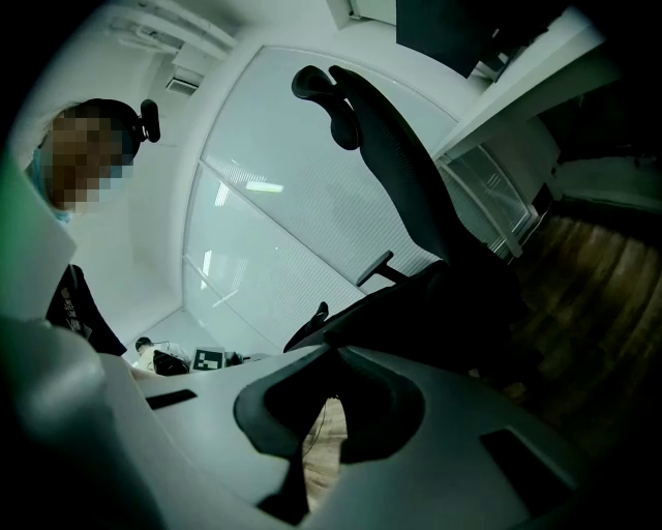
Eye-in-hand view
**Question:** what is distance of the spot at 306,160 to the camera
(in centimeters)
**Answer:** 87.4 centimeters

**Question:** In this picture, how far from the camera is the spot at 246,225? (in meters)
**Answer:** 1.162 meters

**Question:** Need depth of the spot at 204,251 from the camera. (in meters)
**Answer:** 1.443 meters

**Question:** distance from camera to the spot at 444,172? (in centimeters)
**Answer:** 69.6 centimeters

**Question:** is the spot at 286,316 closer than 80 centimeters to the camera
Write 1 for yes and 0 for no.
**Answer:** 0

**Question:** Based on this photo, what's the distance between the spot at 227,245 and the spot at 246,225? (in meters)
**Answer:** 0.354 meters

